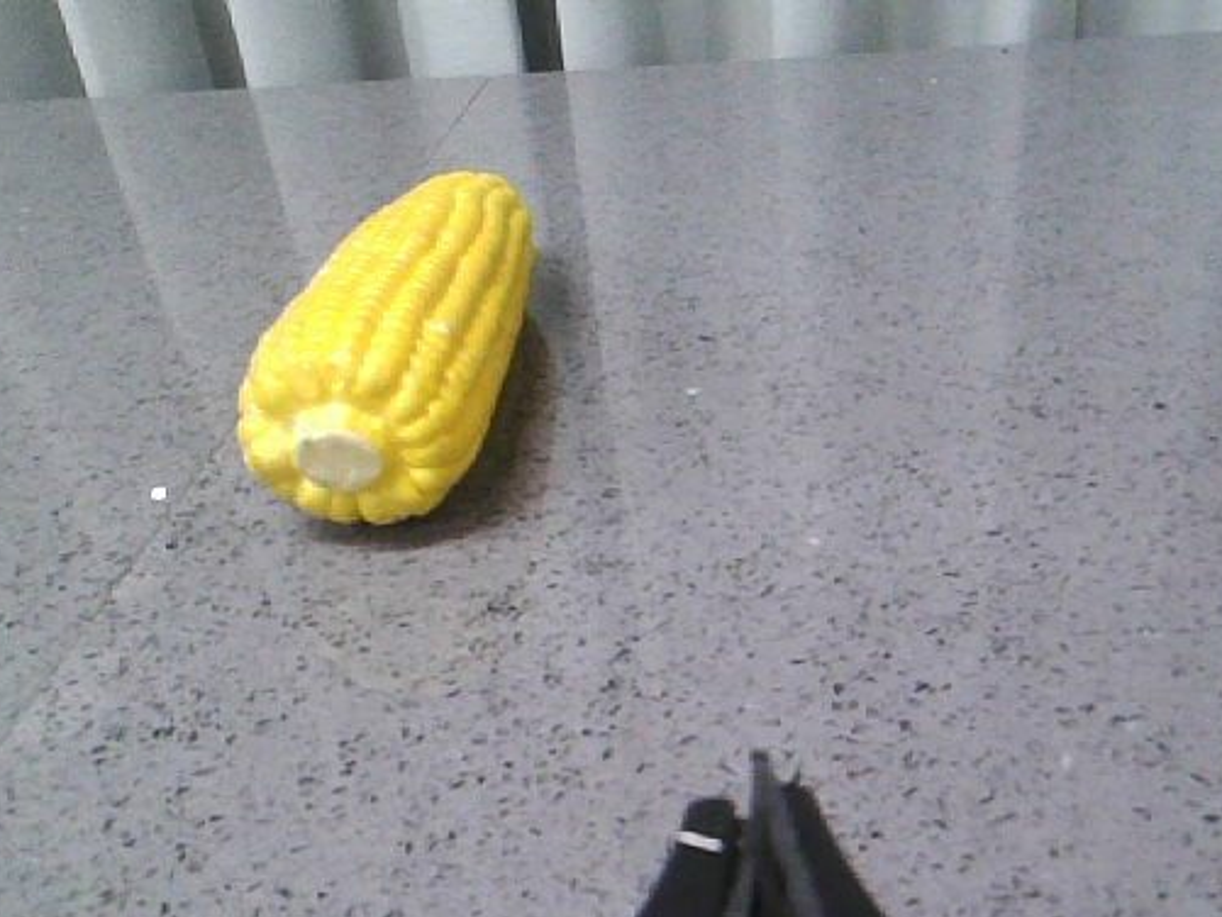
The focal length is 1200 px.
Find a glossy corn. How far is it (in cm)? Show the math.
Pixel: (376, 379)
Endpoints: (292, 301), (502, 382)
Size in pixels = sqrt((502 - 292)^2 + (382 - 301)^2) = 225 px
True size ≈ 4.9 cm
Depth = focal length * true size / size in pixels = 1200 * 4.9 / 225 = 26.1 cm
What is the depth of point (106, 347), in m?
0.37
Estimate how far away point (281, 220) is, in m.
0.46
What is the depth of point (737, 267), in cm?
39.4
